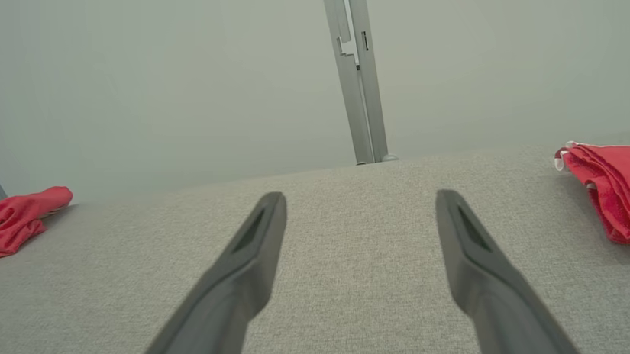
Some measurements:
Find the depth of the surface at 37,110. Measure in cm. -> It's 84.8 cm away.
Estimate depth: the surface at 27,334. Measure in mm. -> Maybe 321 mm.
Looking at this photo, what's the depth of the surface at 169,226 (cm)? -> Looks like 43.2 cm.
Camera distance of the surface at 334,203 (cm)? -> Its depth is about 39.7 cm.
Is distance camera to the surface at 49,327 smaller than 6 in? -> No.
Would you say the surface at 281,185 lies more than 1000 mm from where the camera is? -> No.
